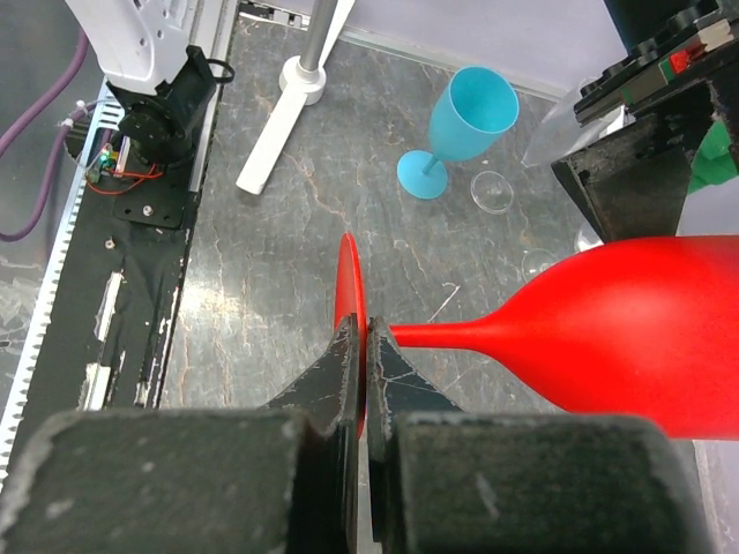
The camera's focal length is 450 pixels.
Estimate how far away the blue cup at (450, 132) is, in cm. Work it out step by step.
True size: about 18.1 cm
Opposite edges: (400, 183), (503, 80)
Size in pixels = sqrt((503 - 400)^2 + (183 - 80)^2) = 146 px
Distance = focal length * true size / size in pixels = 450 * 18.1 / 146 = 55.8 cm
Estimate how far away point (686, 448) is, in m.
0.62
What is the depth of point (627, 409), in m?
0.15
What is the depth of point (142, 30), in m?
0.34
